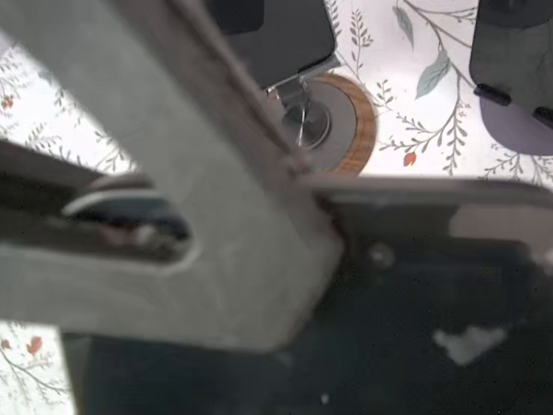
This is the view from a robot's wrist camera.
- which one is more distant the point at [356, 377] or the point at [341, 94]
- the point at [341, 94]
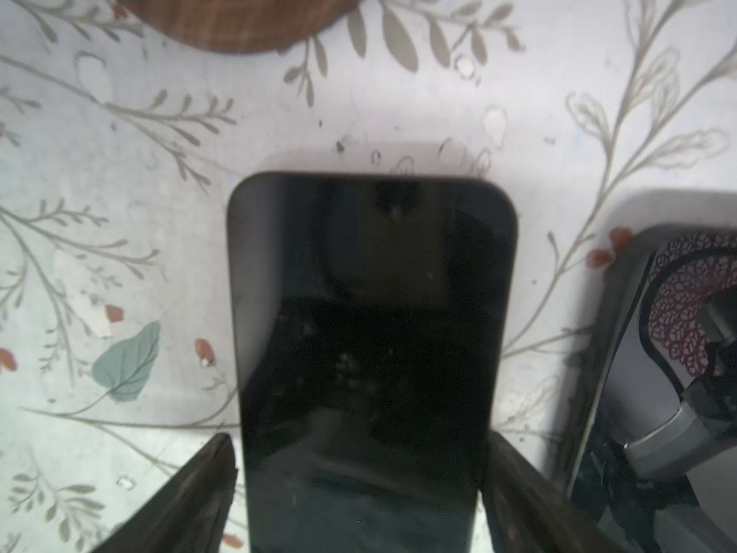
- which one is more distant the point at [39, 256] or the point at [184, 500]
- the point at [39, 256]
